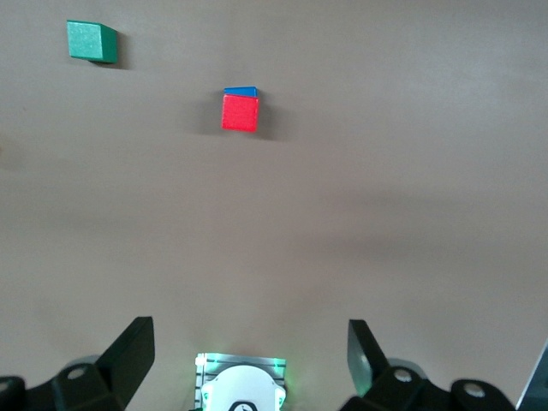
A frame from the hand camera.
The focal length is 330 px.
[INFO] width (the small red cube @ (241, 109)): 5.0 centimeters
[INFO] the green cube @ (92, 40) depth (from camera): 48.0 centimeters
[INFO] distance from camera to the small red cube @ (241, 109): 48.2 centimeters
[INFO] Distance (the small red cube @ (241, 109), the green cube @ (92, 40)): 24.1 centimeters
